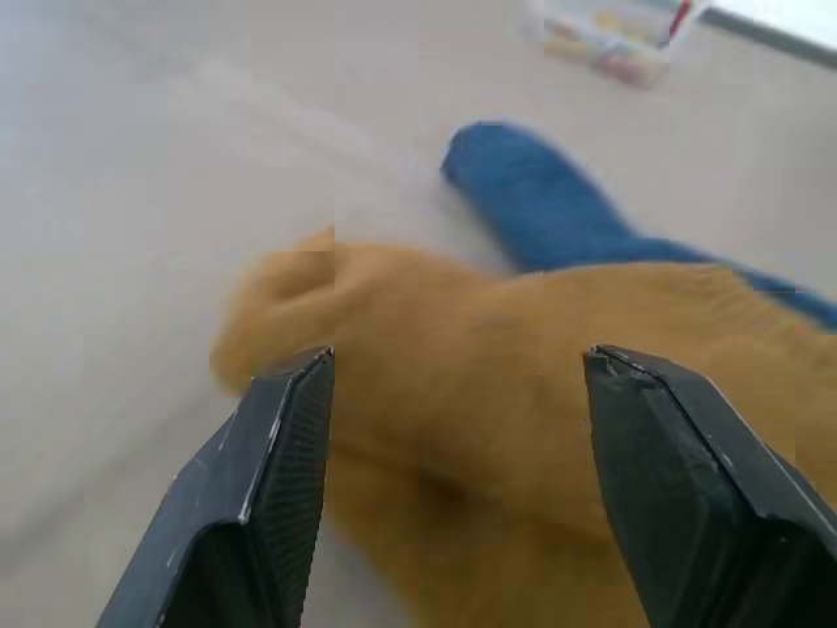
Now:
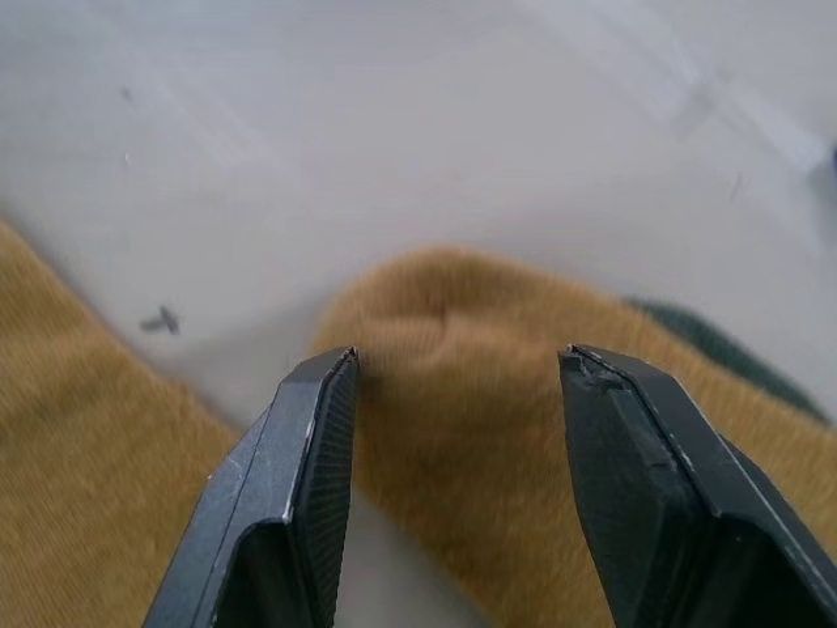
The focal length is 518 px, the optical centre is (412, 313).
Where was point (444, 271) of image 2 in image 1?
moved
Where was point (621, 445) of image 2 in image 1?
on the gripper
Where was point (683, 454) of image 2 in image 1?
on the gripper
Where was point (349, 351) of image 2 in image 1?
on the gripper
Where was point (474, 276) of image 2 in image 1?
moved
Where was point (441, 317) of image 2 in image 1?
moved
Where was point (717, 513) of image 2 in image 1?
on the gripper
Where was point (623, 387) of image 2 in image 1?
on the gripper
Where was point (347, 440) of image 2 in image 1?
on the gripper
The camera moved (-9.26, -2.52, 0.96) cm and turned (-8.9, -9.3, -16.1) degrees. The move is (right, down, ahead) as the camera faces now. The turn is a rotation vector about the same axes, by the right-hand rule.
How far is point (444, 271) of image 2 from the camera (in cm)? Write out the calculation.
Match in image 1: it moved, so can't triangulate
Depth by eye ≈ 11.5 cm
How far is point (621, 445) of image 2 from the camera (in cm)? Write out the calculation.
Match in image 1: it moves with the camera, so can't triangulate
Depth by eye ≈ 7.0 cm
